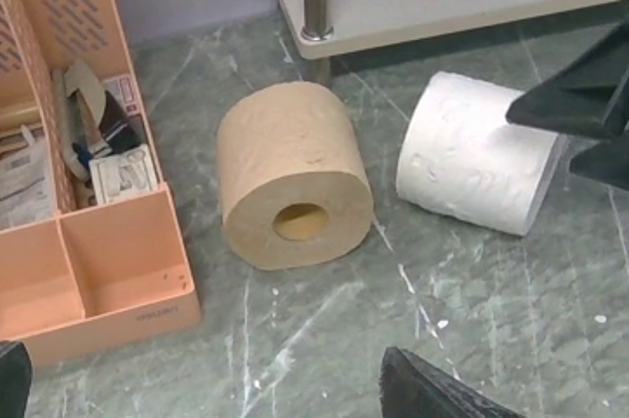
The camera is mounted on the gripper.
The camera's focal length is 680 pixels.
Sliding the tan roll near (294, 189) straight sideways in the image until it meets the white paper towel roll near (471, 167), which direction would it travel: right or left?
right
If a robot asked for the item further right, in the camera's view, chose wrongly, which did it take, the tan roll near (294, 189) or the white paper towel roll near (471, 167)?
the tan roll
